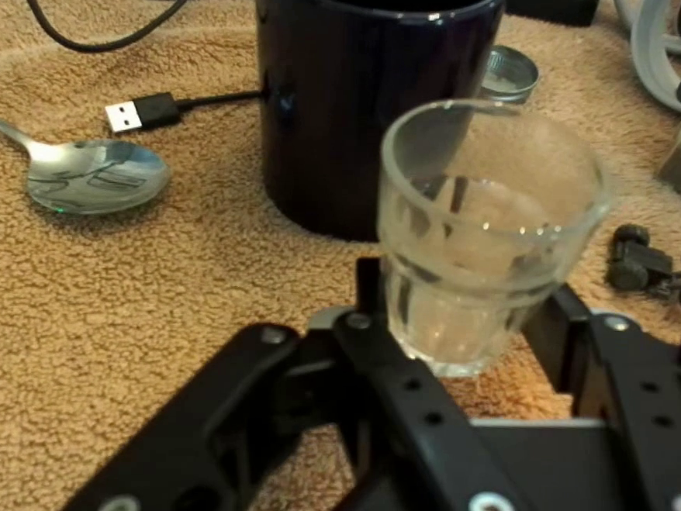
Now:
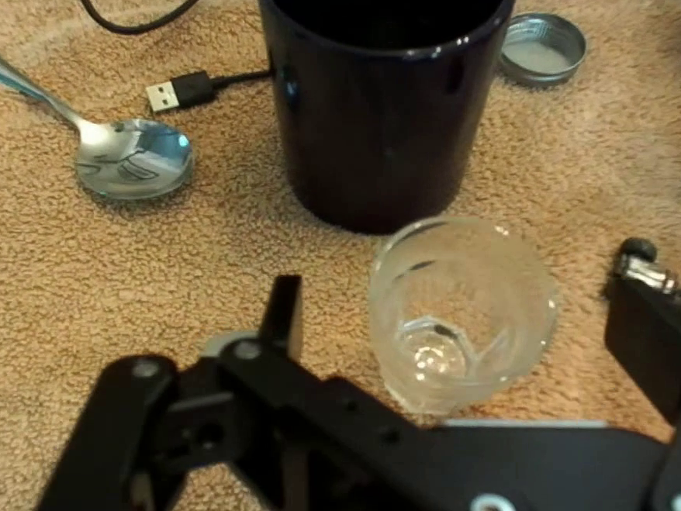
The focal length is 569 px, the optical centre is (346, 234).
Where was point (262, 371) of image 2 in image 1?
on the gripper
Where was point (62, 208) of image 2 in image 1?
[10, 232]
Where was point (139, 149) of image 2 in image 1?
[109, 161]
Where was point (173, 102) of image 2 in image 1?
[135, 123]
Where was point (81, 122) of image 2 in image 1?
[31, 143]
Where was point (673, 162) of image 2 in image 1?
[635, 167]
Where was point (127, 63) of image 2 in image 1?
[78, 89]
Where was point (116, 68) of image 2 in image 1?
[66, 94]
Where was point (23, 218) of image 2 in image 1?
out of view
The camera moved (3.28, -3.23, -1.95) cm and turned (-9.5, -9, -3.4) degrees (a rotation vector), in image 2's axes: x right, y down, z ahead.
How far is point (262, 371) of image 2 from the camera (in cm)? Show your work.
Match in image 1: it moves with the camera, so can't triangulate
Estimated depth ≈ 10.8 cm
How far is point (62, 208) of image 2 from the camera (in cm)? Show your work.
Match in image 1: (10, 232)
Lens distortion: small
With the camera's turn undone = (10, 232) rotated by (9.5, 9, 3.4) degrees = (120, 124)
Parallax in y = 124 − 208 = -84 px
Pixels from centre = 124 − 234 = -110 px
Depth = (focal length × move down − pixels from centre × move ahead) / parallax = (569 × (-3.23) − (-110) × (-1.95)) / (-84) = (-1837.87 − 214.5) / (-84) = -2052.37 / (-84) = 24.4 cm
